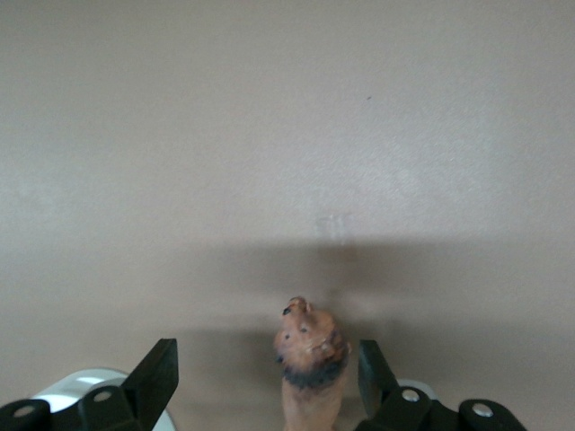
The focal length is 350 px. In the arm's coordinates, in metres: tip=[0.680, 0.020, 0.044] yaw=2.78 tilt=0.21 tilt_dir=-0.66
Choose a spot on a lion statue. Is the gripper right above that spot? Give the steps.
Lion statue: at (310, 359)
Spot straight below the gripper: (291, 314)
Gap right in the image ≈ 0.022 m
Gap up in the image ≈ 0.001 m
Image right, in the arm's axes = (cos(yaw), sin(yaw)) = (cos(2.78), sin(2.78)) = (-0.935, 0.354)
Image up, in the arm's axes = (-sin(yaw), cos(yaw)) = (-0.354, -0.935)
Move = gap right × image right + gap up × image up = 0.022 × (-0.935, 0.354) + 0.001 × (-0.354, -0.935) = (-0.021, 0.007) m
Goal = tip + move = (0.680, 0.020) + (-0.021, 0.007) = (0.659, 0.027) m
Distance to move = √((-0.021)² + 0.007²) = 0.022 m
Lined up (within 0.02 m)? 0.022 ≥ 0.02, so no
